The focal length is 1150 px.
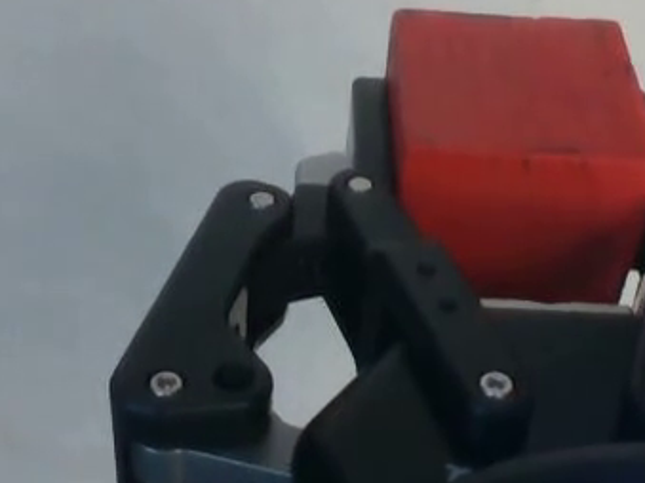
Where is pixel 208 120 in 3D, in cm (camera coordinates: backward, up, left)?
(-51.1, 5.3, 5.0)

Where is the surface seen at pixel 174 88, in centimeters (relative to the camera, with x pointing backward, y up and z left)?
(-50.1, 6.5, 6.3)

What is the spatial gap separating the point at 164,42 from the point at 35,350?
0.644 ft

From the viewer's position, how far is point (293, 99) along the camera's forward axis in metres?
0.503

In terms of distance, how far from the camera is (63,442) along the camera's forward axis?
0.643 metres

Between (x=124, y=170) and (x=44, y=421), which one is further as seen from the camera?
(x=44, y=421)

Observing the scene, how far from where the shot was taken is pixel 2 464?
65.6 cm

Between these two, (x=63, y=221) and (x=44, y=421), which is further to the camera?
(x=44, y=421)

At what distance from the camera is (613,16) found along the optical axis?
0.474 metres

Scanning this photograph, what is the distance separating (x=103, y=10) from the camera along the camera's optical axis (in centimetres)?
48.1

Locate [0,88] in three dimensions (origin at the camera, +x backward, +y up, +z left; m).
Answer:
(-0.505, 0.065, 0.137)

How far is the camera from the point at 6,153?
0.526 meters

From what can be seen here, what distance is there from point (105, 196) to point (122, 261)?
0.038 m

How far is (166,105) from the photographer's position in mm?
507

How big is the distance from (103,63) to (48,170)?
6.3 centimetres

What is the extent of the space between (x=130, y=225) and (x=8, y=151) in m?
0.063

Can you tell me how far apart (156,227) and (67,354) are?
0.099 m

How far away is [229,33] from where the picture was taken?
19.08 inches

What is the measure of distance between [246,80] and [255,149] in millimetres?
34

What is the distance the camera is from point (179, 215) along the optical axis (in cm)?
54.3
